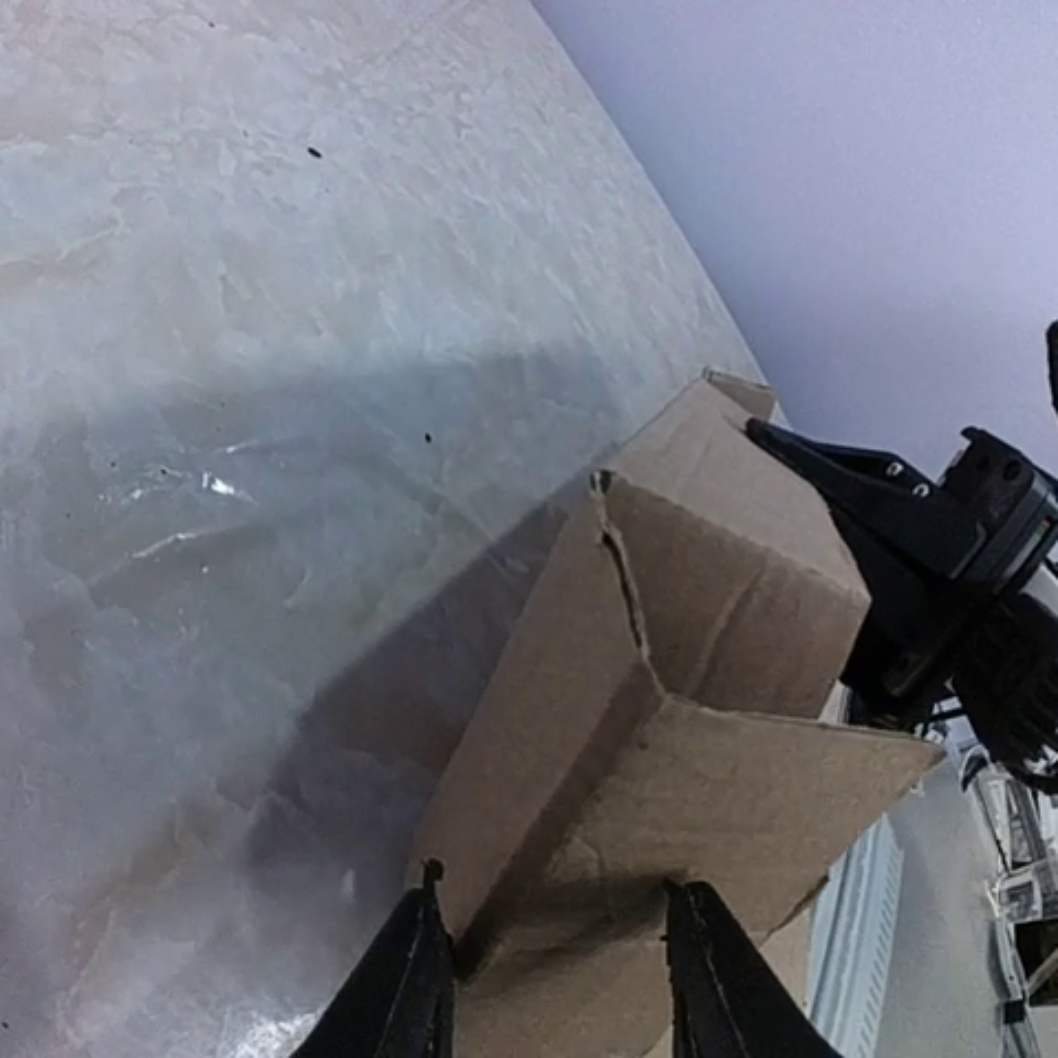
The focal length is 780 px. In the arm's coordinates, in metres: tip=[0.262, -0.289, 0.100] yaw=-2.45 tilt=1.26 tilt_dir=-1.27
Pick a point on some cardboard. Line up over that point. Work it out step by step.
Cardboard: at (646, 748)
Going straight down, the gripper lands at: (523, 919)
Error right in the image ≈ -0.007 m, ignoring height (the point only appears right of the landing spot because of the viewpoint)
Error up in the image ≈ 0.016 m
Image right, in the arm's axes = (cos(yaw), sin(yaw)) = (cos(-2.45), sin(-2.45)) = (-0.770, -0.638)
Image up, in the arm's axes = (-sin(yaw), cos(yaw)) = (0.638, -0.770)
Move = error right × image right + error up × image up = -0.007 × (-0.770, -0.638) + 0.016 × (0.638, -0.770) = (0.016, -0.008) m
Target = tip + move = (0.262, -0.289) + (0.016, -0.008) = (0.278, -0.297) m
Distance to move = √(0.016² + (-0.008)²) = 0.018 m
Lined up before moving (within 0.02 m)? 0.018 < 0.02, so yes
